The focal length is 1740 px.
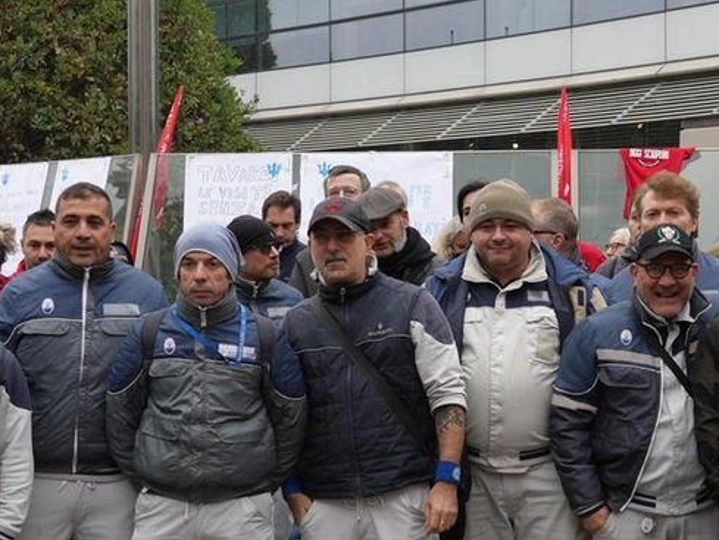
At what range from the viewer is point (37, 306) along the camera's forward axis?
6.27 metres

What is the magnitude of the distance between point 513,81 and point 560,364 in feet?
96.5

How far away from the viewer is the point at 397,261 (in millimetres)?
7261

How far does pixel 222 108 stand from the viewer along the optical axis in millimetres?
28421

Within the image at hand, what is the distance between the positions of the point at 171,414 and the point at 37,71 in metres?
20.5

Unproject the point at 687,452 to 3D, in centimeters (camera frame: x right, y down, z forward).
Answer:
(116, 65, 629)

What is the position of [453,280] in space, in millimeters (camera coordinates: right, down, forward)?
(354, 40, 6666)

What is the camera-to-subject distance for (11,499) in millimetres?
5826

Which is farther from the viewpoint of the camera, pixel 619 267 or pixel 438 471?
pixel 619 267

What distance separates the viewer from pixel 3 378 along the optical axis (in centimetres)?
587

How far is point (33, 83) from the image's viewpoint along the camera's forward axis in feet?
83.5

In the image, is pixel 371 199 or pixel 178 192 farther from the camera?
pixel 178 192

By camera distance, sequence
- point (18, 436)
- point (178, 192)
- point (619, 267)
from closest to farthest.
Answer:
point (18, 436) → point (619, 267) → point (178, 192)

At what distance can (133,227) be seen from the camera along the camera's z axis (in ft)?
47.8

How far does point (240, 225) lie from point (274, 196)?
130 centimetres

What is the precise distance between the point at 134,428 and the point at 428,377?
3.41 feet

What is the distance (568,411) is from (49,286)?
1.93 metres

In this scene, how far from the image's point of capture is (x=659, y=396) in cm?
631

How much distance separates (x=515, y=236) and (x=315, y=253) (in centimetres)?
76

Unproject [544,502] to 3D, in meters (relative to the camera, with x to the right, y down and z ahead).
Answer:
(0.67, 0.85, 6.40)

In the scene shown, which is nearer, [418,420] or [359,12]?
[418,420]

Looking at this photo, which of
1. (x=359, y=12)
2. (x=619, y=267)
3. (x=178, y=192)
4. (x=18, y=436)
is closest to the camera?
(x=18, y=436)

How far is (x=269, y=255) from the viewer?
7143 millimetres
